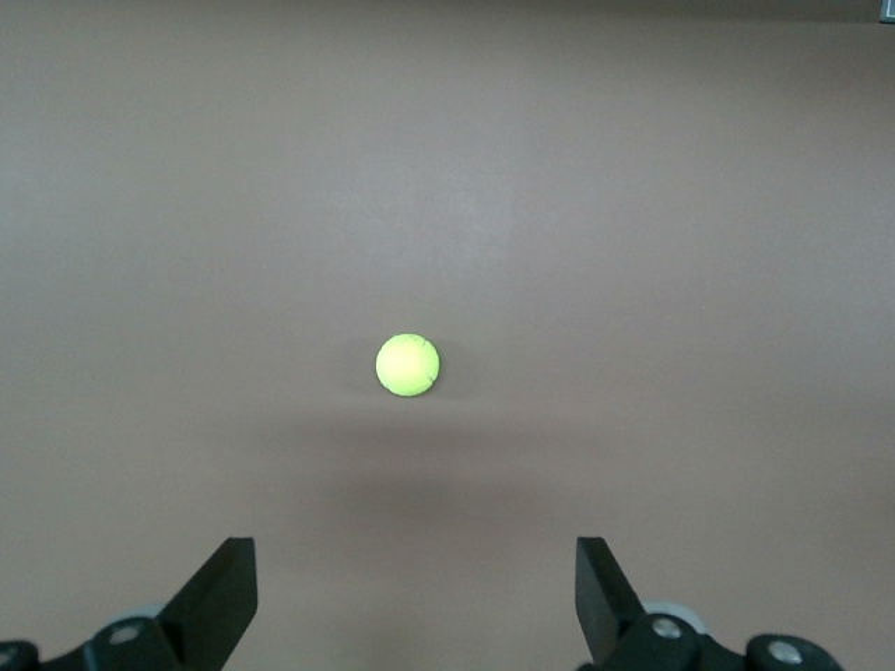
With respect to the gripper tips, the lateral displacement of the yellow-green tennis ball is 3.4cm left.
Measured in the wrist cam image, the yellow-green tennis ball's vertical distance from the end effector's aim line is 0.6cm up.
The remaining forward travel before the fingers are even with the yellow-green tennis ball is 39.4cm.
